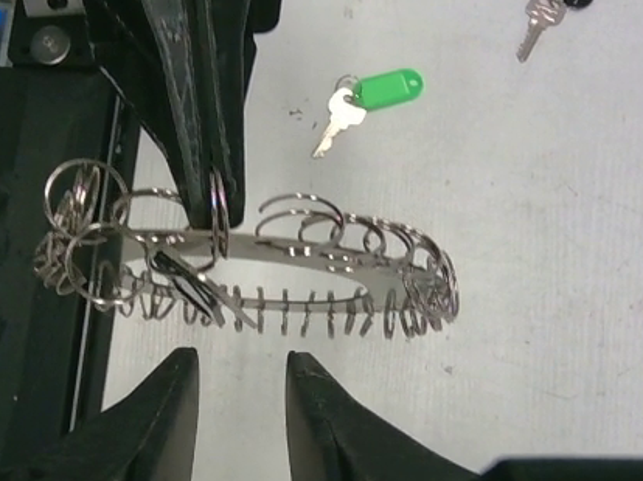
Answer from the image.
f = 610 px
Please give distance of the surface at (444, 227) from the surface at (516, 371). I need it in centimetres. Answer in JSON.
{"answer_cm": 10.3}
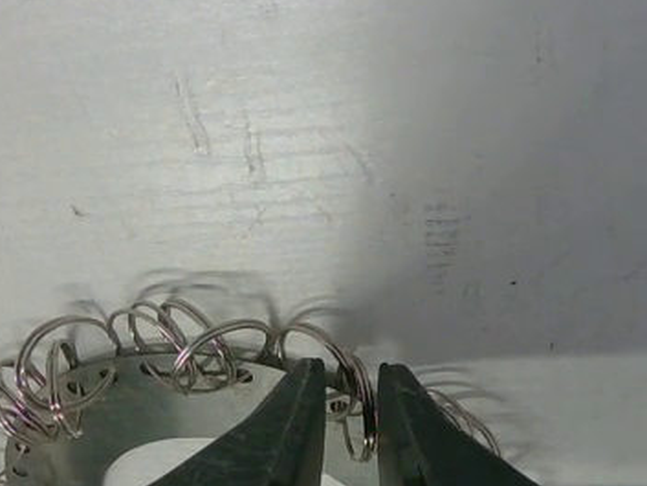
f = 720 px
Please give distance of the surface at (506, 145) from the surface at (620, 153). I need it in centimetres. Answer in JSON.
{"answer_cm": 1.9}
